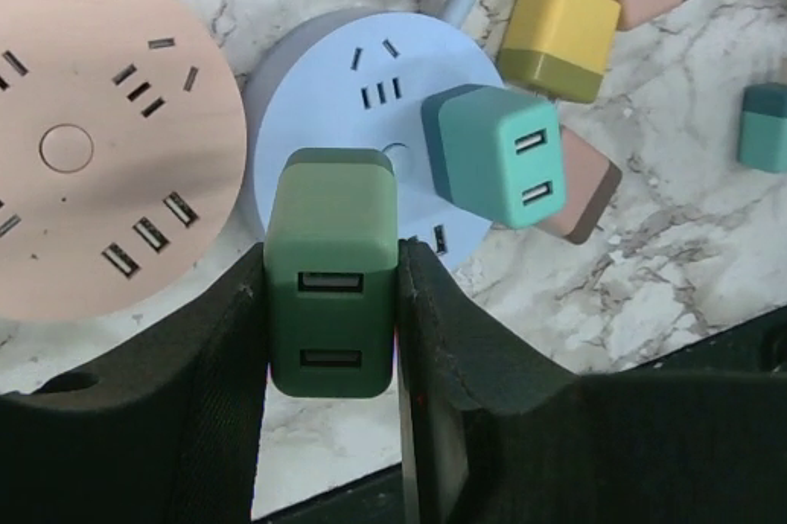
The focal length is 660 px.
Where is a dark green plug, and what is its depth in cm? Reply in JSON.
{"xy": [331, 201], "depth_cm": 13.3}
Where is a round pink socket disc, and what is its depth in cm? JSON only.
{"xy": [41, 142], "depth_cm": 18.8}
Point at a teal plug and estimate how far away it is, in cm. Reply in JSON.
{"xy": [493, 154], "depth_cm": 20.6}
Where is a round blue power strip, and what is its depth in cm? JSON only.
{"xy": [356, 90], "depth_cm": 22.7}
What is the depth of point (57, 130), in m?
0.19
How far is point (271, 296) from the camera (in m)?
0.12
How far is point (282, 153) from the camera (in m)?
0.22
